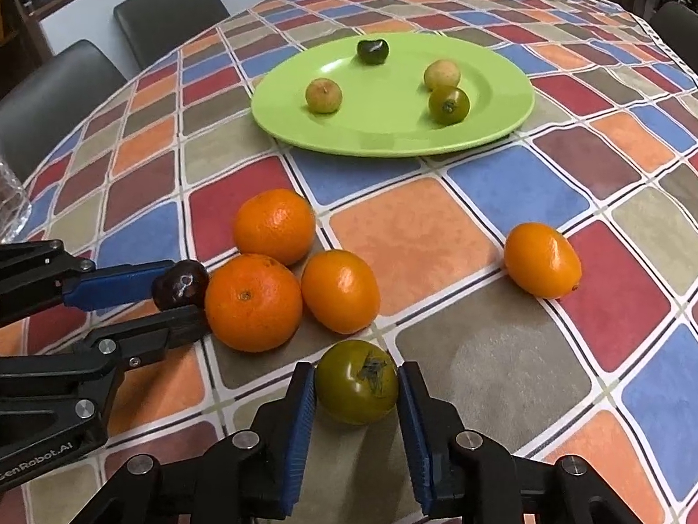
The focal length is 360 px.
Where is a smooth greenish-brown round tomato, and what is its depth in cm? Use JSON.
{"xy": [355, 377], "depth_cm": 10.9}
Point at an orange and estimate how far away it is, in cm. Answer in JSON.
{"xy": [252, 296], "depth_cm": 13.1}
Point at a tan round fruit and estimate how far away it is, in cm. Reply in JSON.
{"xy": [323, 93], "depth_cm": 22.8}
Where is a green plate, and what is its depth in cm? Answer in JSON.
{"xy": [381, 117], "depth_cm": 23.6}
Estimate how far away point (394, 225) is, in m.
0.183
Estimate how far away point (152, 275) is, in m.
0.150
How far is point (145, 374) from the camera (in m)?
0.149
